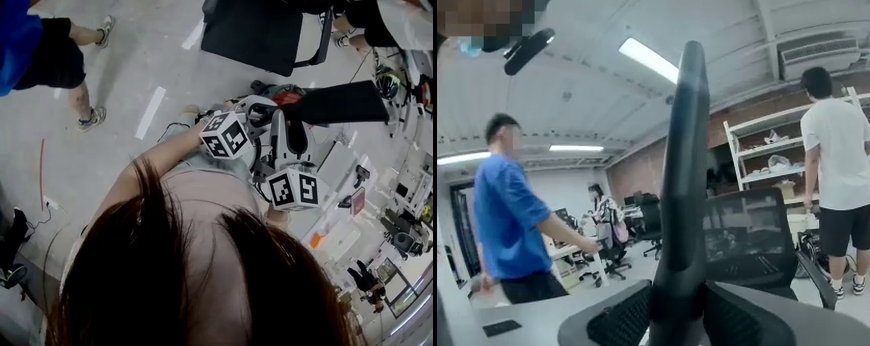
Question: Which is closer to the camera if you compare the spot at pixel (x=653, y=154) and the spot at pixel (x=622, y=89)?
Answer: spot at pixel (x=622, y=89)

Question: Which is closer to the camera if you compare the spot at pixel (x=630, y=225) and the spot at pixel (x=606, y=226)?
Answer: spot at pixel (x=606, y=226)

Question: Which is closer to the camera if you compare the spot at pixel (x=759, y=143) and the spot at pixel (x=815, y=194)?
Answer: spot at pixel (x=815, y=194)

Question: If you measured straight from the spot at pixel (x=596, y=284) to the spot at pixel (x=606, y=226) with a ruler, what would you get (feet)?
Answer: 3

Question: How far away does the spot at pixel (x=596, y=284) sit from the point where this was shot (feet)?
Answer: 7

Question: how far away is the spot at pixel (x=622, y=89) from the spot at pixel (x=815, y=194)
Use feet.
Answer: 11

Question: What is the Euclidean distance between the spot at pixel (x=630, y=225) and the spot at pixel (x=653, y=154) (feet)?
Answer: 7

